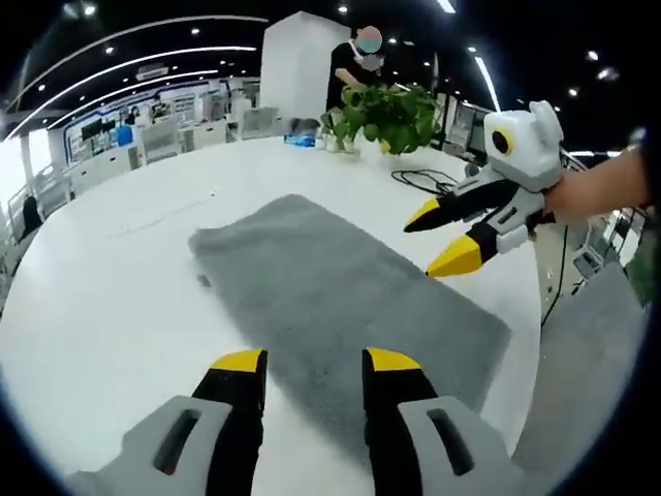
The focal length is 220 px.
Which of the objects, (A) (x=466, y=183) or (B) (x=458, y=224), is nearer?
(A) (x=466, y=183)

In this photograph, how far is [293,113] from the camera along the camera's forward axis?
2660 millimetres

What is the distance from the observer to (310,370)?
154 mm

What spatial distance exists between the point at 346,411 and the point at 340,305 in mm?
103

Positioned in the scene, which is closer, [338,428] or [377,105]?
[338,428]

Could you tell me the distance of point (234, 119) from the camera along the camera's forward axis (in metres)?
2.250

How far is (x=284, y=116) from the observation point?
280.6 cm

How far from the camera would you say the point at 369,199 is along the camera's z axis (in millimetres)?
423

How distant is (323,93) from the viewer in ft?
8.866

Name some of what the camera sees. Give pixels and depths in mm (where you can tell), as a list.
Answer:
- grey towel [331, 284]: 224 mm
- white table [113, 279]
- black cable [433, 178]
- potted plant [387, 103]: 505 mm
- person [355, 61]

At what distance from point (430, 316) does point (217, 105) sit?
3.574 m

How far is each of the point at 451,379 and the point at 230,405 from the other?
174 millimetres

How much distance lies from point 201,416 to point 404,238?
1.078ft

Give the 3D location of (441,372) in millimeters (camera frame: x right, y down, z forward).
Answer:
(101, 102, 146)

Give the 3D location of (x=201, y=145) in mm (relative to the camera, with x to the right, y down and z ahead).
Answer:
(-1413, -1250, 2062)

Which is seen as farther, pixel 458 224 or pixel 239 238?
pixel 458 224

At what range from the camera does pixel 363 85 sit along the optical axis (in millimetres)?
589

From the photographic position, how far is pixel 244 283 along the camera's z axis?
0.690 feet
